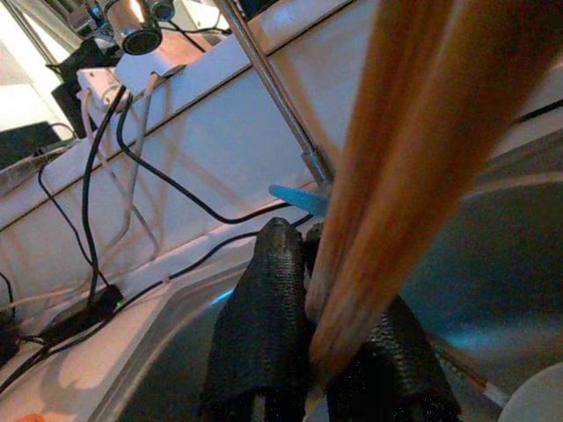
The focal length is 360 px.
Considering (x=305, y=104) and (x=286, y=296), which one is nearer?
(x=286, y=296)

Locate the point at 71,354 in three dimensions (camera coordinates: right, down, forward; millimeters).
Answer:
(-294, 206, 497)

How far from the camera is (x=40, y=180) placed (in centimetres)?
49.2

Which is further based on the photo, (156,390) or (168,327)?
(168,327)

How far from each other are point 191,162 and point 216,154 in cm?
3.7

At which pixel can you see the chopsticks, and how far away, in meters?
[397, 132], 0.053 meters

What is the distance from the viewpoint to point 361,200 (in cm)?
6.1

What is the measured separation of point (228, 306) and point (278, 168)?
1.231 ft

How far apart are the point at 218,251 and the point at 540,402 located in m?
0.387

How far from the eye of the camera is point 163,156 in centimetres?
45.2

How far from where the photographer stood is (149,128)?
43.1 centimetres

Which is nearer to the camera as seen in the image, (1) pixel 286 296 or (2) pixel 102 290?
(1) pixel 286 296

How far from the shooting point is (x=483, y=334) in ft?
1.198

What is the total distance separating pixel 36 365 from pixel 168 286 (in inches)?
9.15

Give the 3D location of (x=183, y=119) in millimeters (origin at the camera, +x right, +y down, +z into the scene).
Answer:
(-117, -109, 427)

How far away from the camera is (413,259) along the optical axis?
60 mm

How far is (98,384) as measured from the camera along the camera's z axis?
386 millimetres

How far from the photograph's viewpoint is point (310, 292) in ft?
0.210
